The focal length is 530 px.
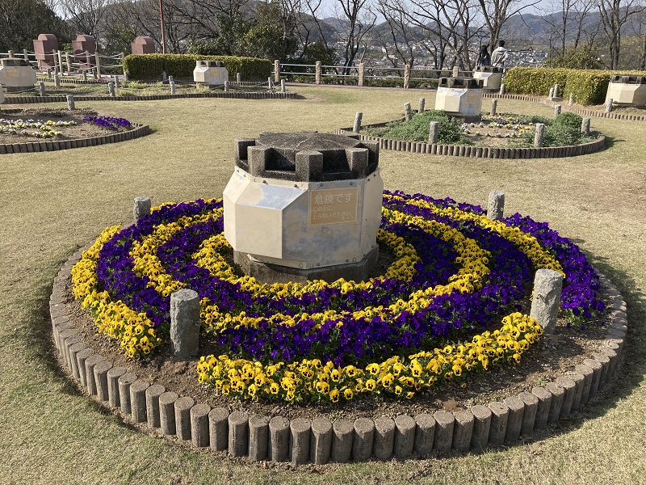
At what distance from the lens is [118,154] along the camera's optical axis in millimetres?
12836

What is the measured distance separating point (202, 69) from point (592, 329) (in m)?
25.6

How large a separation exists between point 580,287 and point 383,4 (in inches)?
1925

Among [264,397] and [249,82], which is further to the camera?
[249,82]

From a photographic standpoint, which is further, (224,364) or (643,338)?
(643,338)

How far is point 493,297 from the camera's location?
5.16 meters

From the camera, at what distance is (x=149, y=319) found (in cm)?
457

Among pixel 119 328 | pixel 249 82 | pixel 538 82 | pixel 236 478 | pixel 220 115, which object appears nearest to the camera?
pixel 236 478

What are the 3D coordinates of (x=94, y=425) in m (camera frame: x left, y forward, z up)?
(1.70, 3.92, -1.36)

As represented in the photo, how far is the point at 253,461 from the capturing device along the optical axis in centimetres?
369

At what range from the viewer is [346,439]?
143 inches

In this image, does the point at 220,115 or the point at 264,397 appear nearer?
the point at 264,397

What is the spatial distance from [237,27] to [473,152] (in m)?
31.3

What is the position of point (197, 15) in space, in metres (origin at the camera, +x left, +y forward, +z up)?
(12.34, 51.66, 22.25)

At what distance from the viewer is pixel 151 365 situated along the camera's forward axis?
171 inches

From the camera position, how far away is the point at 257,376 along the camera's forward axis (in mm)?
3908

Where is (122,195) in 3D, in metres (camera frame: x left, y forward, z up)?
(3.61, 9.47, 0.85)

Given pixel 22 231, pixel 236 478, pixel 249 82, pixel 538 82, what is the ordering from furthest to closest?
pixel 249 82
pixel 538 82
pixel 22 231
pixel 236 478

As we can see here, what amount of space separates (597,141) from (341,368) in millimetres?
12946

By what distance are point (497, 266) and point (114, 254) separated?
4.31m

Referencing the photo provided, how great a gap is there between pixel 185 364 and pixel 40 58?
134 ft

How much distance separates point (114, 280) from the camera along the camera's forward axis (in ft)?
17.4

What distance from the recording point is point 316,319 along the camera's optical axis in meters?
4.64
